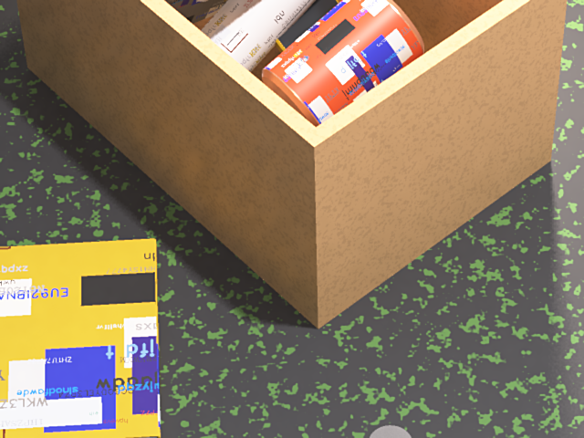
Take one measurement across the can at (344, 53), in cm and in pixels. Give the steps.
Actual size ≈ 11.3 cm
Edge pixels: (280, 97), (403, 13)
Size in the image = √((403 - 280)² + (97 - 13)²) = 149 px
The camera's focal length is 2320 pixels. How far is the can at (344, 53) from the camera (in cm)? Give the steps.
Distance = focal length · actual size / size in the image = 2320 · 11.3 / 149 = 175.9 cm
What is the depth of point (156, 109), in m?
1.85
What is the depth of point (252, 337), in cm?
183.1
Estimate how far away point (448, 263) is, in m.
1.87
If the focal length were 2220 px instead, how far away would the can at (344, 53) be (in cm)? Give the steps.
Distance = focal length · actual size / size in the image = 2220 · 11.3 / 149 = 168.4 cm
